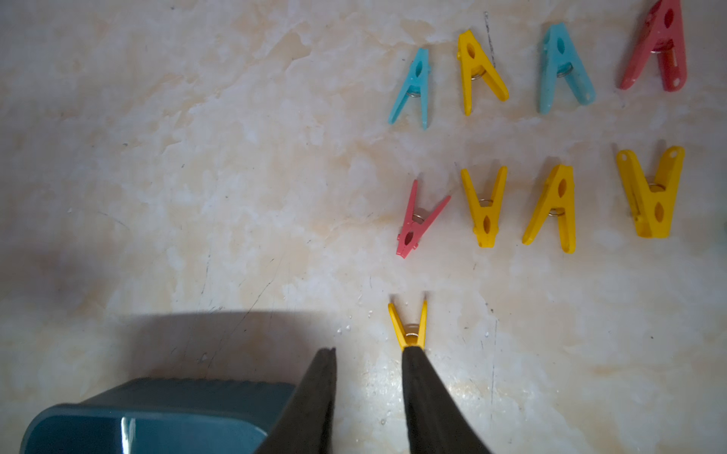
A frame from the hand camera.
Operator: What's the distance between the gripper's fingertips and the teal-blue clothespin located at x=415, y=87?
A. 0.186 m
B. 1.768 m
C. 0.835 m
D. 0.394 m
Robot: A
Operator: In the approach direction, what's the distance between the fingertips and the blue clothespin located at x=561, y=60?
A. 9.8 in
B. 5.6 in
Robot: B
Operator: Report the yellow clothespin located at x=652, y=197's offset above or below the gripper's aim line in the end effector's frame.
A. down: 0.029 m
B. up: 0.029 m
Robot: B
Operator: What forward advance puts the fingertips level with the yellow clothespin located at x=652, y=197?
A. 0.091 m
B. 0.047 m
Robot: A
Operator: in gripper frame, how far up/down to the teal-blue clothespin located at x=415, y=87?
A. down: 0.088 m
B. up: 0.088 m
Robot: B
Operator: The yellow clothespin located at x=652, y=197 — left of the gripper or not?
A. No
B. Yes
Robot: A
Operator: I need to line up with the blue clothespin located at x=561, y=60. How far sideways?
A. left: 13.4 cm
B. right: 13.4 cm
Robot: B
